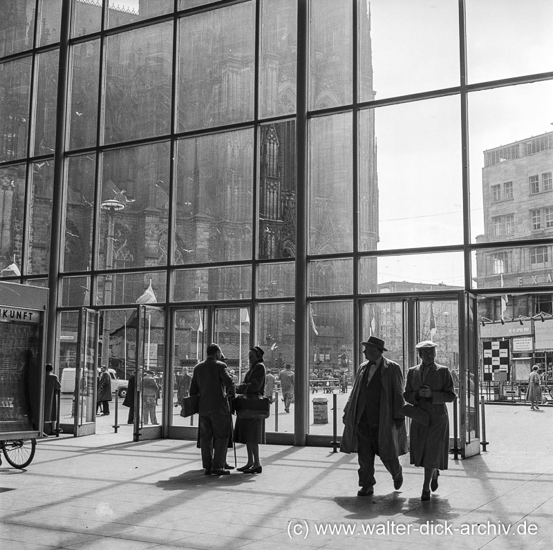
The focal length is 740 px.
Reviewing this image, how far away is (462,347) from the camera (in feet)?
38.2

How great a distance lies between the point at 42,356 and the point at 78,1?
436 inches

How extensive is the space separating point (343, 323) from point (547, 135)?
471 cm

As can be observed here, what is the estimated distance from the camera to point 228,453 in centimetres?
1167

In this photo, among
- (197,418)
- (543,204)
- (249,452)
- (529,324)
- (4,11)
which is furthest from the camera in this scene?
(529,324)

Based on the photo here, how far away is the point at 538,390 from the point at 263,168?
14.0m

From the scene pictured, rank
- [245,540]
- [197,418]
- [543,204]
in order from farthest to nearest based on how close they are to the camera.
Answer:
[197,418] > [543,204] > [245,540]

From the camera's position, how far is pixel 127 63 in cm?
1641

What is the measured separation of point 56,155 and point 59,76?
6.17 feet

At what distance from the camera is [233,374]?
14.2m

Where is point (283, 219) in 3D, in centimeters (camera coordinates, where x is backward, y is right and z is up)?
(-1396, 12, 105)

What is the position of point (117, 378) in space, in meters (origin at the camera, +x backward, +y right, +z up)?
(-35.12, -7.55, -4.92)

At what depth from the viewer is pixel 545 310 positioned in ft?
95.7

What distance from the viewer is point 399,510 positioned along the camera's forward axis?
6926mm

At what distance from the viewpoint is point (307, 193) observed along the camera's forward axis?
1373 centimetres

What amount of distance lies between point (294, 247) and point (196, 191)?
269 centimetres

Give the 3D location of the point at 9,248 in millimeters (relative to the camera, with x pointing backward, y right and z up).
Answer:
(-17297, -6258, 623)

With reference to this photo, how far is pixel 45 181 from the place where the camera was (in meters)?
17.1

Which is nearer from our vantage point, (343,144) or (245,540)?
(245,540)

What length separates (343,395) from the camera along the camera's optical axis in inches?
515

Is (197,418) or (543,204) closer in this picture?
(543,204)

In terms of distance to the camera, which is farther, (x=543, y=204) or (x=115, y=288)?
(x=115, y=288)

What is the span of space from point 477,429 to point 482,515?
17.6 ft
